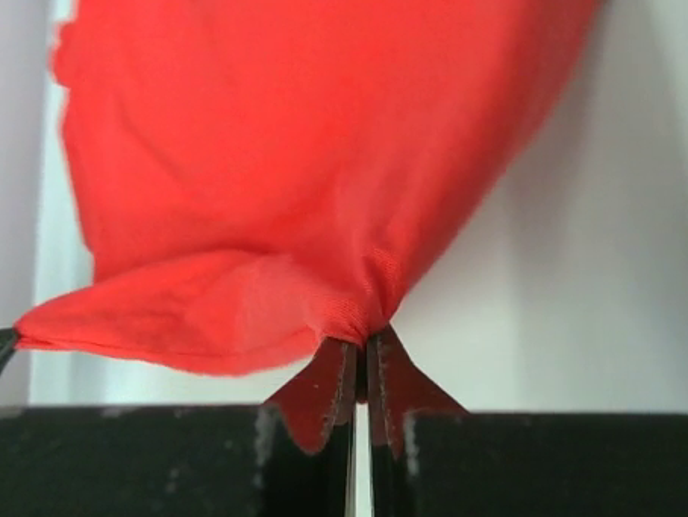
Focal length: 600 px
**What is the depth value of the spot at (443, 290)?
[1] 0.47 metres [2] 0.21 metres [3] 0.31 metres**
[3] 0.31 metres

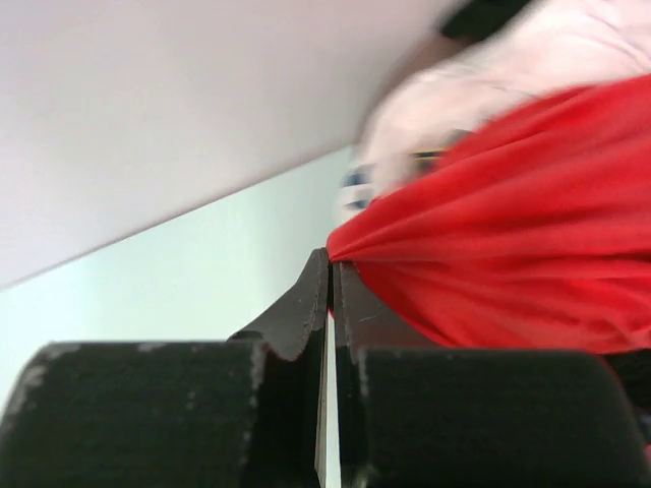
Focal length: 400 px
**What is the depth value of the spot at (42, 104)?
[1] 0.13 metres [2] 0.62 metres [3] 0.29 metres**
[3] 0.29 metres

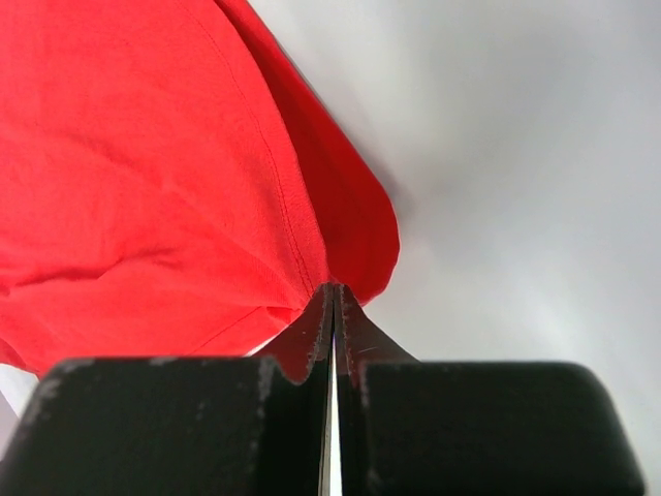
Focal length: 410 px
**What is the depth value of the spot at (205, 189)?
[1] 0.26 metres [2] 0.12 metres**
[1] 0.26 metres

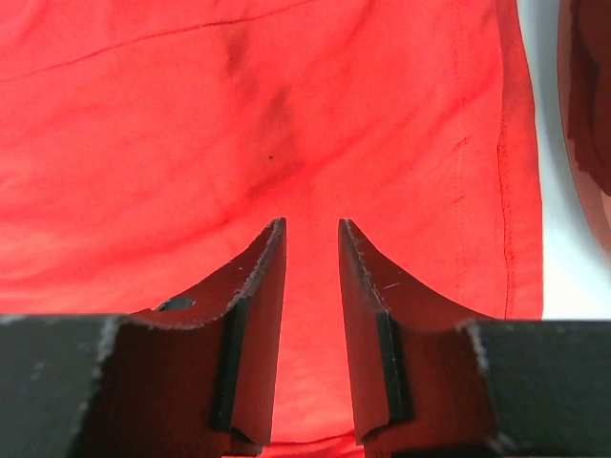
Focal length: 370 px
**What is the depth value of the spot at (493, 266)?
[1] 0.21 metres [2] 0.10 metres [3] 0.05 metres**
[1] 0.21 metres

